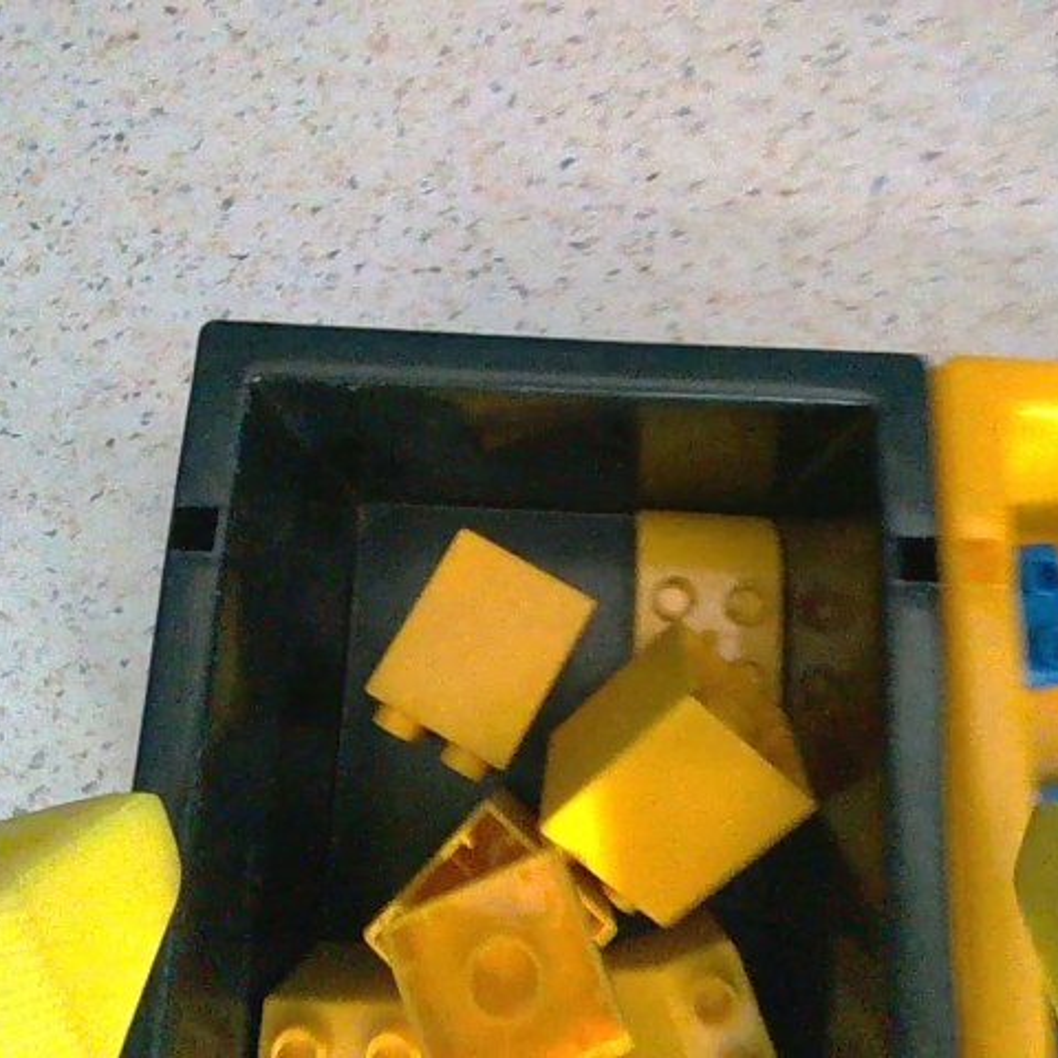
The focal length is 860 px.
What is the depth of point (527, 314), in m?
0.23
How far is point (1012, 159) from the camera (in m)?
0.24
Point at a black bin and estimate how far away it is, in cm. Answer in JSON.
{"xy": [208, 662], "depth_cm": 12.7}
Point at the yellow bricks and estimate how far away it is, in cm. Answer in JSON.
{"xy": [671, 783], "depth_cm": 14.8}
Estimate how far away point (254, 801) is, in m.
0.15
